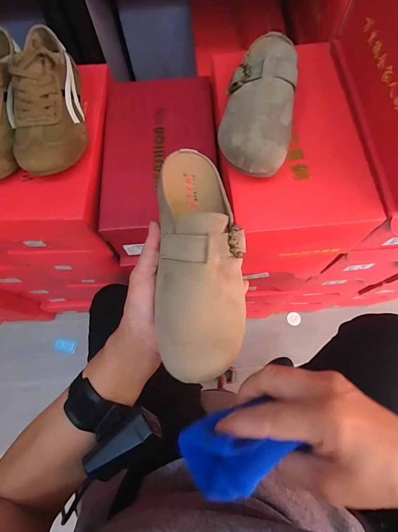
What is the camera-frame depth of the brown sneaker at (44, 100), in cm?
42.6
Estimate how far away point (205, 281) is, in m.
0.236
